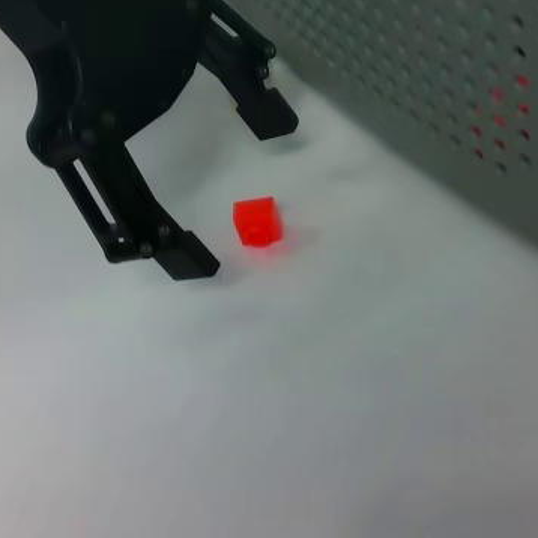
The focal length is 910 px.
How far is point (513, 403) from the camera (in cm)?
28.0
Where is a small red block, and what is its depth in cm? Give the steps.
Pixel: (259, 220)
Opposite edges: (233, 223), (283, 223)
Apparent size = 283 - 233 = 50 px
Actual size ~ 1.9 cm
Distance from the camera = focal length * actual size / apparent size = 910 * 1.9 / 50 = 34.6 cm
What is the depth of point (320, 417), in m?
0.29
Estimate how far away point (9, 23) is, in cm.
26.9
